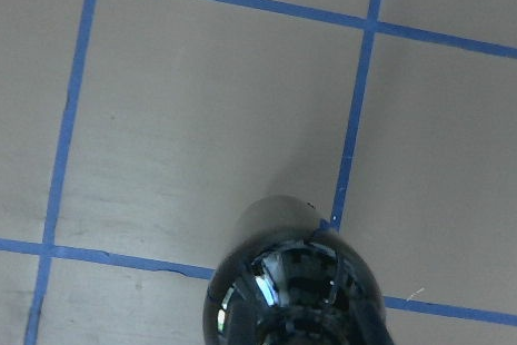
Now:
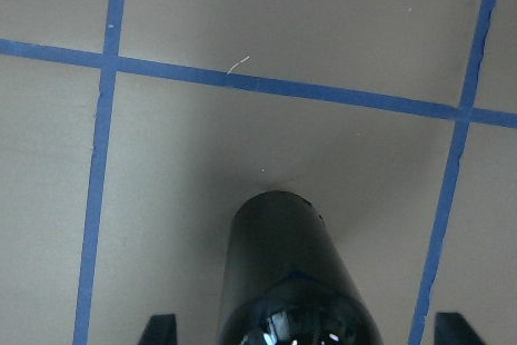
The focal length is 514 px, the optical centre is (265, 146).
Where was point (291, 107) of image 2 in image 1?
[452, 325]
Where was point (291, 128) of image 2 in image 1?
[451, 340]
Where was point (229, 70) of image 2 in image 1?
[408, 298]
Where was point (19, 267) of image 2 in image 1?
out of view
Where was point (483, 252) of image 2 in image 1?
out of view
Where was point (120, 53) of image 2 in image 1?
hidden
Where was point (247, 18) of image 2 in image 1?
[423, 261]
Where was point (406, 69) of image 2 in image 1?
out of view
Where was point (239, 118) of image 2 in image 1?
[414, 333]
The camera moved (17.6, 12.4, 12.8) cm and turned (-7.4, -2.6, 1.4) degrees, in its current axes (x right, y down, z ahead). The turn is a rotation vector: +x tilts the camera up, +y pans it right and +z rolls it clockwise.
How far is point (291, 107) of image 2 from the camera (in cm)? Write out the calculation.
Same point in image 1: (452, 325)
Lens distortion: small
With the camera's turn undone = (452, 325) rotated by (7.4, 2.6, -1.4) degrees = (475, 251)
Parallax in x = 475 - 291 = 184 px
Pixels from centre = 475 - 265 = 210 px
Depth = (focal length * move right - pixels from centre * move ahead) / parallax = (514 * 17.6 - 210 * 12.8) / 184 = (9046.4 - 2688) / 184 = 6358.4 / 184 = 34.6 cm
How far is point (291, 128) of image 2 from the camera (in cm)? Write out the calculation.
Same point in image 1: (451, 340)
Lens distortion: small
With the camera's turn undone = (451, 340) rotated by (7.4, 2.6, -1.4) degrees = (474, 265)
Parallax in x = 474 - 291 = 183 px
Pixels from centre = 474 - 265 = 209 px
Depth = (focal length * move right - pixels from centre * move ahead) / parallax = (514 * 17.6 - 209 * 12.8) / 183 = (9046.4 - 2675.2) / 183 = 6371.2 / 183 = 34.8 cm
